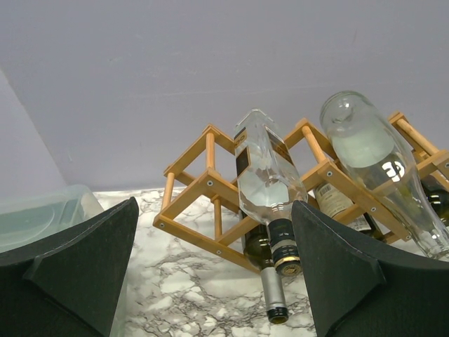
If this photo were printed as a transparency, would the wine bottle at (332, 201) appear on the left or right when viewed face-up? Right.
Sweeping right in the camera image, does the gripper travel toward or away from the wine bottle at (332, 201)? Toward.
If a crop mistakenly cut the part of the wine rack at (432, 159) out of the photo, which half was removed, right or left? Right.
